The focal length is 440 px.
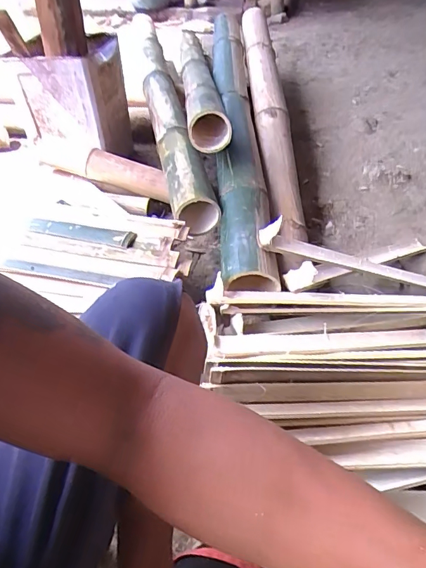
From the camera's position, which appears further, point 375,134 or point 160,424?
point 375,134

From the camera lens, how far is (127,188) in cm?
120.2

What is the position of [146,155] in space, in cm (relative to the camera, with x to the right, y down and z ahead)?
(-23.3, -44.8, 154.5)

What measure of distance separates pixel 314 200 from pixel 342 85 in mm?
1273

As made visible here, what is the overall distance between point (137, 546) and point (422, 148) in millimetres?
1461

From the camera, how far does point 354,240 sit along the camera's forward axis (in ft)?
3.664

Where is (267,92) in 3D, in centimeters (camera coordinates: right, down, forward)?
(17.4, -60.7, 140.2)

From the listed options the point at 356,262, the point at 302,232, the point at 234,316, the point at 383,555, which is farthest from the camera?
the point at 302,232

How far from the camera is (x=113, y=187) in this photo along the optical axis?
1234 millimetres

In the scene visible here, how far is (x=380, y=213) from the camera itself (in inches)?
46.66

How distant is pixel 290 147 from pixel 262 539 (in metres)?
1.100

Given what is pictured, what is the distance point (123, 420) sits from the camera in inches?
10.03

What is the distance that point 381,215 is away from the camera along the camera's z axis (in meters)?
1.179

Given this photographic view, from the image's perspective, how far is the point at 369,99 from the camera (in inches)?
74.25

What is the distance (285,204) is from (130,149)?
2.194 feet

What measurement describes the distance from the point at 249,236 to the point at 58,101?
29.44 inches

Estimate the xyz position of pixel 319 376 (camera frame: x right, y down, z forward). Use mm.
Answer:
(170, 148, 709)

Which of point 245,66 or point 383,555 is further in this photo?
point 245,66

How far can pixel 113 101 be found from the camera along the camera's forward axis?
4.343 ft

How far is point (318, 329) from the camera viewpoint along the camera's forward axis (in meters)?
0.803

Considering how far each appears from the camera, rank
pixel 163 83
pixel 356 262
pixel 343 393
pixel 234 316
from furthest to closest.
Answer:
pixel 163 83 → pixel 356 262 → pixel 234 316 → pixel 343 393

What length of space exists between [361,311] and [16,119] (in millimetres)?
1351

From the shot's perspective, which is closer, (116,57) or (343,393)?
(343,393)
